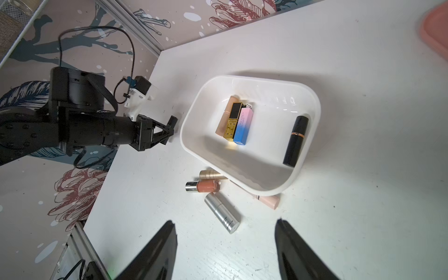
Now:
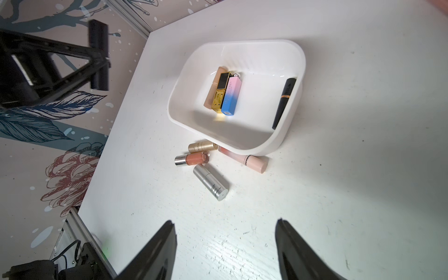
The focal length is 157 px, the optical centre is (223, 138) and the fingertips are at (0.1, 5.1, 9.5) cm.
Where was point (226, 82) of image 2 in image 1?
[238, 113]
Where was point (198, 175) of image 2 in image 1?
[210, 205]
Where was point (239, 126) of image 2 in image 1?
[251, 157]
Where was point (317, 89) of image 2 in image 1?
[329, 128]
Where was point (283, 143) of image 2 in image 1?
[296, 180]
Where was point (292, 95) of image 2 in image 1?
[308, 138]
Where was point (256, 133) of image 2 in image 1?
[268, 167]
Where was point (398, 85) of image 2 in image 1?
[410, 133]
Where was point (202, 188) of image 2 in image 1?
[213, 217]
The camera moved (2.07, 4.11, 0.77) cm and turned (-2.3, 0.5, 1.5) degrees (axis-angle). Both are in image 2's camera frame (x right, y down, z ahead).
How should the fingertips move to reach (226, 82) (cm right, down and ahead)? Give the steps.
In image 1: (238, 113)
Lens distortion: small, but non-square pixels can throw off triangulation
Depth by eye ≈ 31.0 cm
Right of the camera ≈ 0.5 cm
Down from the camera ≈ -10.3 cm
From the fingertips = (right, down, depth) − fingertips = (0.5, -10.3, 31.0) − (0.1, 5.1, 9.5) = (0.4, -15.4, 21.5) cm
Between the fingers? no
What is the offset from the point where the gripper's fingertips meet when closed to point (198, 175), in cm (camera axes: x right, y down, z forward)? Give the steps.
In image 1: (210, 205)
Lens distortion: small, but non-square pixels can throw off triangulation
Depth by eye ≈ 28.6 cm
Right of the camera ≈ -4.6 cm
Down from the camera ≈ 6.3 cm
From the fingertips = (right, down, depth) − fingertips = (-4.6, 6.3, 28.6) − (0.1, 5.1, 9.5) = (-4.7, 1.2, 19.1) cm
Between the fingers? no
